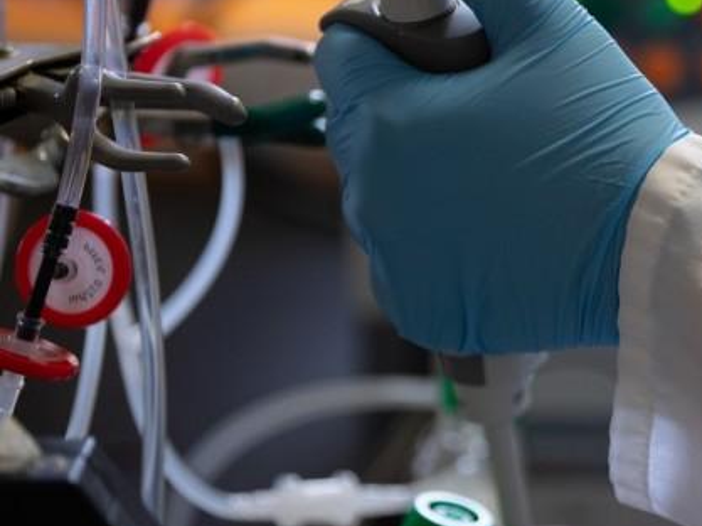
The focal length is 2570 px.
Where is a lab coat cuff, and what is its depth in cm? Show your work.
Pixel: (640, 314)
Endpoints: (620, 499), (677, 142)
Size in the image = sqrt((677 - 620)**2 + (499 - 142)**2) = 362 px
Actual size ~ 11.5 cm
Depth = focal length * actual size / size in the image = 2570 * 11.5 / 362 = 81.6 cm
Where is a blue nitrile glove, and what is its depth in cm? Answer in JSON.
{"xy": [494, 149], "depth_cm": 80.8}
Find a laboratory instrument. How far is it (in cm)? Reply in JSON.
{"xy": [477, 381], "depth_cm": 85.0}
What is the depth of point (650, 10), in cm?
119.8
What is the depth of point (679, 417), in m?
0.819
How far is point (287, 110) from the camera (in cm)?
84.9
